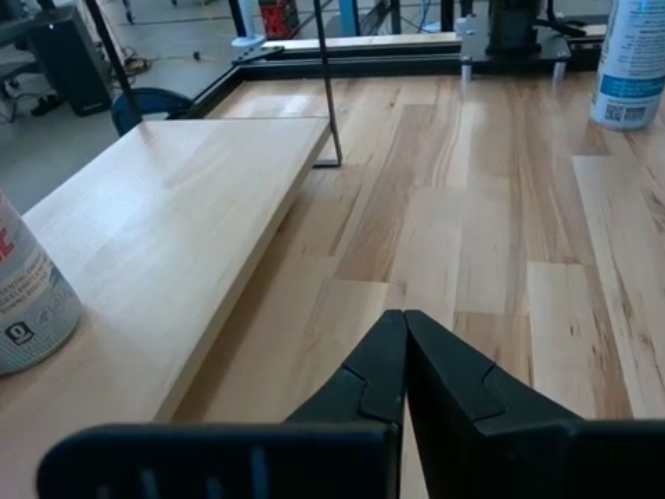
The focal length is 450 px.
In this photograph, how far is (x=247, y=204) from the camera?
310 mm

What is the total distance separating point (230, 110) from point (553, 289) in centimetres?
44.3

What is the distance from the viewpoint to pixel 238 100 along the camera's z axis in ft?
1.93

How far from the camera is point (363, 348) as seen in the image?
0.269ft

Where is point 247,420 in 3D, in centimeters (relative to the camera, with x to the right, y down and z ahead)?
(-4.3, 8.8, 23.2)

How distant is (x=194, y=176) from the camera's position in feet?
1.15

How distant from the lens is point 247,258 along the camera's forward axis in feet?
0.87

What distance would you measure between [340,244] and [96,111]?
345.7 centimetres

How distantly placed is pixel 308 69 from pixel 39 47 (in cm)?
324.9

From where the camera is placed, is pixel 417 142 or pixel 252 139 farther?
pixel 417 142

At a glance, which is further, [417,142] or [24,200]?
[24,200]

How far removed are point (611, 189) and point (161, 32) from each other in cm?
478.3

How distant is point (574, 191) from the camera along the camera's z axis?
337mm

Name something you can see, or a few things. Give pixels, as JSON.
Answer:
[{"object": "black rod", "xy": [327, 86]}]

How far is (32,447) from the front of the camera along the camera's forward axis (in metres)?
0.19

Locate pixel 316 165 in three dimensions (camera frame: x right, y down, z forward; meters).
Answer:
(-0.014, -0.079, 0.427)

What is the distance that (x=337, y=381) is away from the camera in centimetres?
6.9

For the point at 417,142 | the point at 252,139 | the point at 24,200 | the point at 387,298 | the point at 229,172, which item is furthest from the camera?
the point at 24,200
